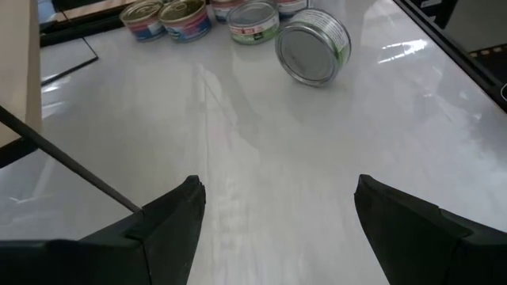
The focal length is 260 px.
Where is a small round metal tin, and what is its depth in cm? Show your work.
Location: (252, 18)
Edge pixels: (230, 30), (277, 15)
Size in the image = √((277 − 230)² + (30 − 15)²) = 49 px
Real size ≈ 7.8 cm
Distance from the camera = focal length × real size ÷ size in the image = 260 × 7.8 ÷ 49 = 41.4 cm
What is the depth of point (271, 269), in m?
0.213
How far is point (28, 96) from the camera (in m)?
0.165
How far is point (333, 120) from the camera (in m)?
0.295
